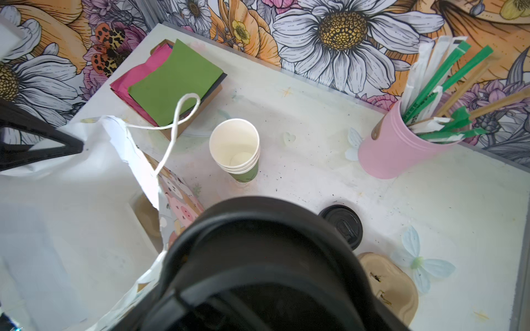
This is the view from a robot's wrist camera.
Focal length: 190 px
If the pink cup swapped spots with whatever lies at the centre of the frame, would the centre item head right or left? right
Drag the pink cup horizontally toward the nearest side edge of the frame. Which of its sides is at the back, right or left? left
Swiping the black lid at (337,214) away from the gripper: left or right, from the camera's view? right
When listing objects in order starting from the image's left edge, does the black lid come after or before the gripper? after
